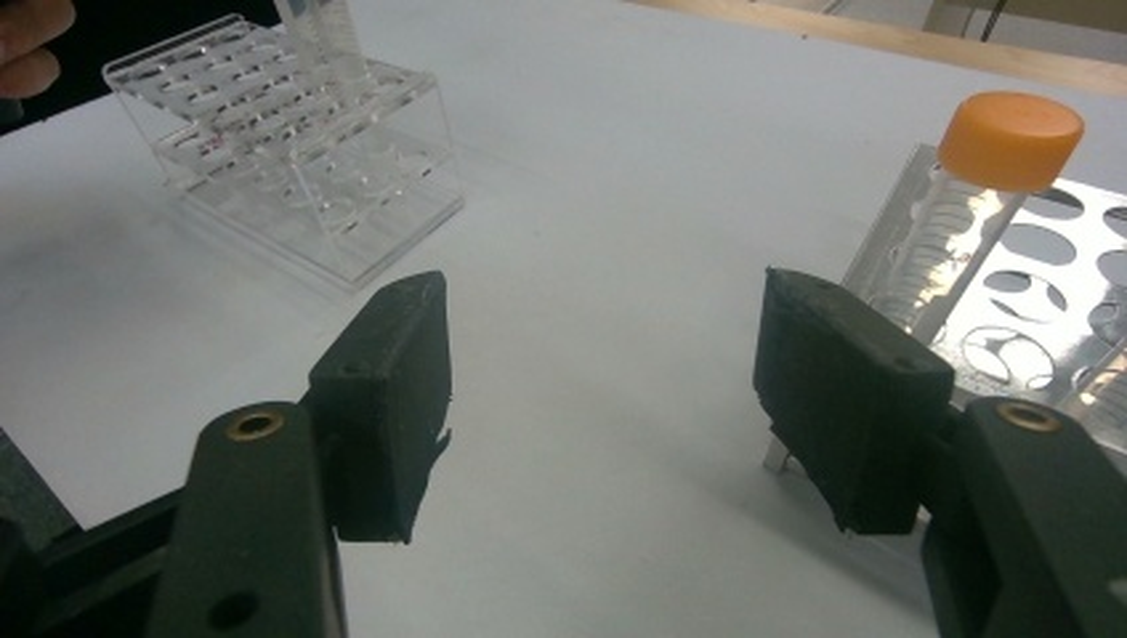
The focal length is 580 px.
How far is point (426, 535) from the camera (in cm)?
19.2
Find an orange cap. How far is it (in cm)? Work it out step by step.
Pixel: (1016, 131)
Opposite edges: (991, 187), (1028, 96)
Apparent size = sqrt((1028 - 991)**2 + (187 - 96)**2) = 98 px
Real size ~ 1.9 cm
Distance from the camera = focal length * real size / apparent size = 580 * 1.9 / 98 = 11.2 cm
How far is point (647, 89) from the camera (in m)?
0.386
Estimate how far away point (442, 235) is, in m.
0.298
